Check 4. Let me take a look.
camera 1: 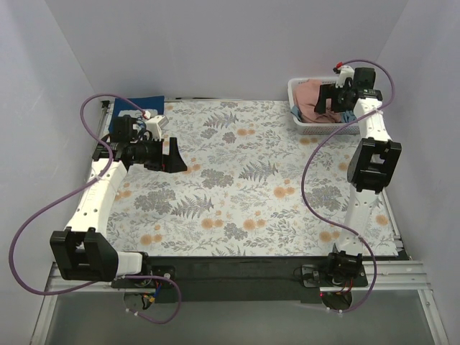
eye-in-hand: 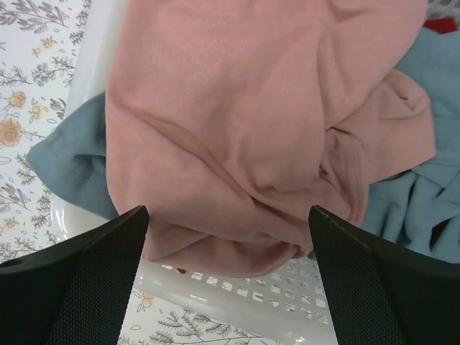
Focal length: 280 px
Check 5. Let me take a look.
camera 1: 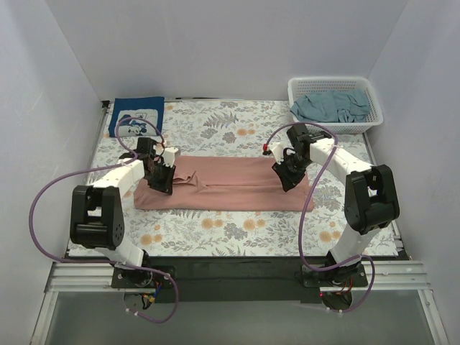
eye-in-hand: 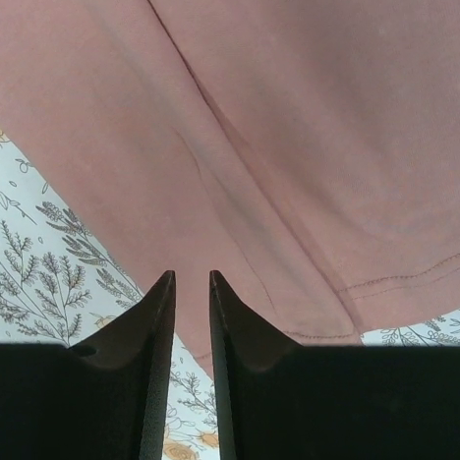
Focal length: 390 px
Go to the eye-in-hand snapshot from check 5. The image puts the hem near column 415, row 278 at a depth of 19 cm.
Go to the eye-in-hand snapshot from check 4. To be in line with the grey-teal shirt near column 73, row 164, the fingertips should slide 10 cm left.
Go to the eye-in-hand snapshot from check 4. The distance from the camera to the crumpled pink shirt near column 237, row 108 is 16 cm.
